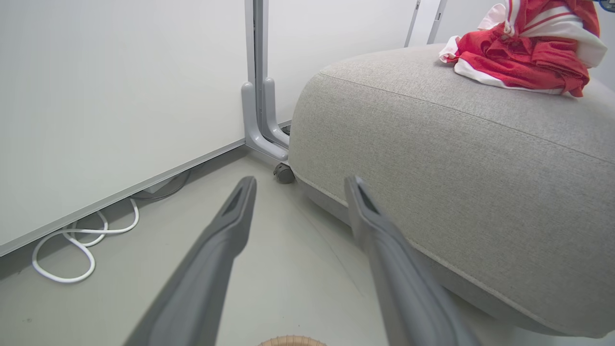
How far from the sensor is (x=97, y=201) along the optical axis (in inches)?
17.77

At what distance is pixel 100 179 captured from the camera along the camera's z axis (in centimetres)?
44.1

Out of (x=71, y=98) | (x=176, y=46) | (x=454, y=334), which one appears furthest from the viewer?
(x=176, y=46)

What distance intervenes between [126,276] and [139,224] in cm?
12.6

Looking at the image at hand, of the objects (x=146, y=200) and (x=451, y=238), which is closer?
(x=451, y=238)

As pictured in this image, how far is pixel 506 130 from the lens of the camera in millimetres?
263

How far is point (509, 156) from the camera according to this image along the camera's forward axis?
0.259 metres

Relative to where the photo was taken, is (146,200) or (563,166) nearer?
(563,166)

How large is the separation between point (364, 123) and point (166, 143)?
434 mm

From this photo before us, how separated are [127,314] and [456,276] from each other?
52.9cm

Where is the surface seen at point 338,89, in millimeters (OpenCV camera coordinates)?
(52, -126, 386)

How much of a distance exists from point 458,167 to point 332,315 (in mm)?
312

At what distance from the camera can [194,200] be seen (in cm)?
58.7

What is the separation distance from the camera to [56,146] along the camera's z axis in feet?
1.204

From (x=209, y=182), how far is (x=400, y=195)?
505 millimetres

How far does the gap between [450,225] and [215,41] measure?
567 mm

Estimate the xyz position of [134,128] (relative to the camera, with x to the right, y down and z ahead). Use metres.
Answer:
(-0.342, -0.073, 0.453)

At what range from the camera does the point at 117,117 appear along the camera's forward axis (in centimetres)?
42.3

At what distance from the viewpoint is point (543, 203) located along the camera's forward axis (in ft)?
0.802

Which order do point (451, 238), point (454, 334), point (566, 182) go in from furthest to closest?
point (451, 238), point (566, 182), point (454, 334)

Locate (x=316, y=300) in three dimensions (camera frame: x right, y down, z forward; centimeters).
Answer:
(1.7, 24.1, 41.4)

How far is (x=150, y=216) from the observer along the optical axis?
1.744ft

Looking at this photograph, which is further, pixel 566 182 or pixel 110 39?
pixel 110 39
